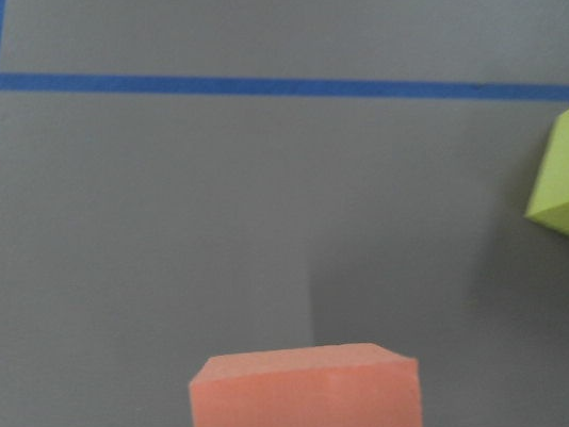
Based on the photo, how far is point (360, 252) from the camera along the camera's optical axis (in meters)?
0.26

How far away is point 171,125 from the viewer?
0.873ft

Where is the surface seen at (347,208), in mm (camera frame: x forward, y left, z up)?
(265, -34, 3)

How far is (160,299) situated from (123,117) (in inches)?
3.93

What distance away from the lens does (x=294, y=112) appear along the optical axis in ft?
0.89

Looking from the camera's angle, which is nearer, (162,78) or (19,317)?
(19,317)

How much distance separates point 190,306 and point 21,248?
0.299ft

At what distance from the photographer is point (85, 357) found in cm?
24.4

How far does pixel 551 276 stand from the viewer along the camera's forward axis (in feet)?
0.87

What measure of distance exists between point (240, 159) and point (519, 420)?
19.6cm

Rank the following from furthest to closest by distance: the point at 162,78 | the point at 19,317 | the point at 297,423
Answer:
the point at 162,78
the point at 19,317
the point at 297,423

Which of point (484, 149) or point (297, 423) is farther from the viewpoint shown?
point (484, 149)

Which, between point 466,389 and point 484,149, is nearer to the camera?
point 466,389

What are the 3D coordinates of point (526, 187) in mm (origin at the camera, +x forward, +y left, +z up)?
(273, -132, 14)

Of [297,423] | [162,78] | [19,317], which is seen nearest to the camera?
[297,423]

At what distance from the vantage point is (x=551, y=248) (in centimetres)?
26.8

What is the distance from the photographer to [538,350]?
0.26 metres

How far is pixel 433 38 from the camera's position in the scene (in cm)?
28.5

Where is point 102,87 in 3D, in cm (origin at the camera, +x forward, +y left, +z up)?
(26.7, 9.9, 6.9)

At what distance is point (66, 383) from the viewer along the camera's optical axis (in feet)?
0.79

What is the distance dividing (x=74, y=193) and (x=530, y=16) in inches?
10.87

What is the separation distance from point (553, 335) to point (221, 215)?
0.606 ft

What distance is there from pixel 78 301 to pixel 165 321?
4.5 centimetres
